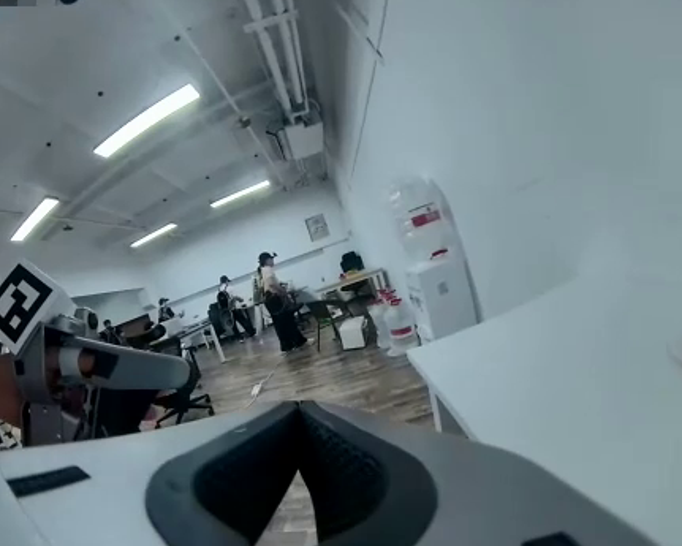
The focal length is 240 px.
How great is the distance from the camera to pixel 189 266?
4.712m

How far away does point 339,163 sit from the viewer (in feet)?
12.537

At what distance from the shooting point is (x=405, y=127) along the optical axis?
139.7 cm

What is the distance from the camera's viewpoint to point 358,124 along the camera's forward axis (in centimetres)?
218.9

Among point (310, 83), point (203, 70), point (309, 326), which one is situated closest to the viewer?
point (203, 70)

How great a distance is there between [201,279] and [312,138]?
3.743 m

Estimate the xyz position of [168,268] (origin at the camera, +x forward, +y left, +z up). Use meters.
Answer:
(4.651, 3.950, 0.142)

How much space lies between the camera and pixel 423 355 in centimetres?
54.5

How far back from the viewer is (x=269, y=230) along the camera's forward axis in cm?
488.2

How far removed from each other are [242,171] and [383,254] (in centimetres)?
322.3

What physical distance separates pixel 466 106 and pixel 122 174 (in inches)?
170.09

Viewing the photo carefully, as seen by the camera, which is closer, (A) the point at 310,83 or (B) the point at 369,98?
(B) the point at 369,98

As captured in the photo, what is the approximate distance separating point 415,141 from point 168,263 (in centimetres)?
552.5

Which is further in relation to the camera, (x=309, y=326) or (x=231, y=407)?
(x=309, y=326)

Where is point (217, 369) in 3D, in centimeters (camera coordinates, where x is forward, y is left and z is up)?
(337.8, 197.3, -158.2)

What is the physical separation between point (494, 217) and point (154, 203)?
18.403 feet

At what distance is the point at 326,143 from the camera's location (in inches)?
158.42

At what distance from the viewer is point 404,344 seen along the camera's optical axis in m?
2.263

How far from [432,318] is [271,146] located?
3919mm

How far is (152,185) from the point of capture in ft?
11.437

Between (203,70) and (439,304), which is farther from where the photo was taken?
(203,70)

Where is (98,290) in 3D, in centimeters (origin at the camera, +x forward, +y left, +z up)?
(373.0, 536.1, -34.5)

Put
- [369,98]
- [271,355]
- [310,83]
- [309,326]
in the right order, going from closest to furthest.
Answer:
[369,98]
[310,83]
[271,355]
[309,326]
